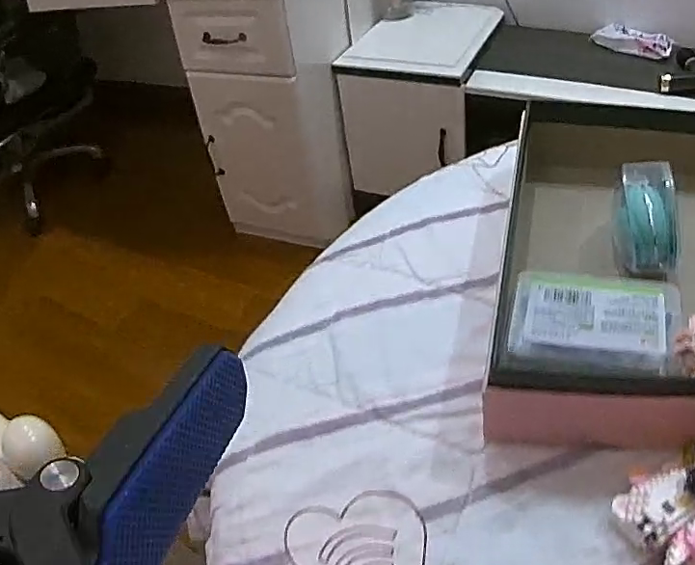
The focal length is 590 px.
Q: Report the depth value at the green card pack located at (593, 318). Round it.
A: Approximately 27 cm
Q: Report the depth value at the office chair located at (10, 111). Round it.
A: Approximately 152 cm
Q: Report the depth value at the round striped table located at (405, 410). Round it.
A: Approximately 30 cm
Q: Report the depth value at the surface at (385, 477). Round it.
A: Approximately 27 cm
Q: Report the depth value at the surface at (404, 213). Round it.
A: Approximately 41 cm
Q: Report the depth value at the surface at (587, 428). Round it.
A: Approximately 25 cm
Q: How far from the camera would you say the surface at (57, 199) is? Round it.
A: Approximately 179 cm
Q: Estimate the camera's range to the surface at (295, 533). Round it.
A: Approximately 26 cm
